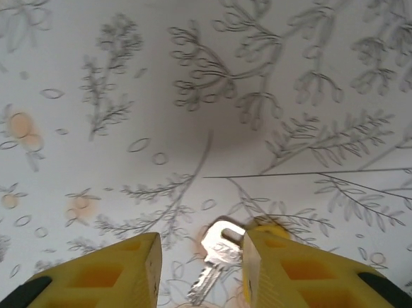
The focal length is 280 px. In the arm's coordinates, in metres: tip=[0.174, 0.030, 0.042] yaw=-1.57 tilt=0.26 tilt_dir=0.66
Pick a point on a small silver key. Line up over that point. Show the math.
Small silver key: pixel (214, 254)
Going straight down, the gripper lands at: (213, 199)
Error right in the image ≈ 0.000 m
Error up in the image ≈ -0.029 m
Image right, in the arm's axes = (cos(yaw), sin(yaw)) = (cos(-1.57), sin(-1.57)) = (0.001, -1.000)
Image up, in the arm's axes = (-sin(yaw), cos(yaw)) = (1.000, 0.001)
Move = error right * image right + error up * image up = 0.000 * (0.001, -1.000) + (-0.029) * (1.000, 0.001) = (-0.029, 0.000) m
Goal = tip + move = (0.174, 0.030) + (-0.029, 0.000) = (0.145, 0.030) m
Distance to move = sqrt((-0.029)^2 + 0.000^2) = 0.029 m
Lined up already (within 0.02 m)? 0.029 >= 0.02, so no
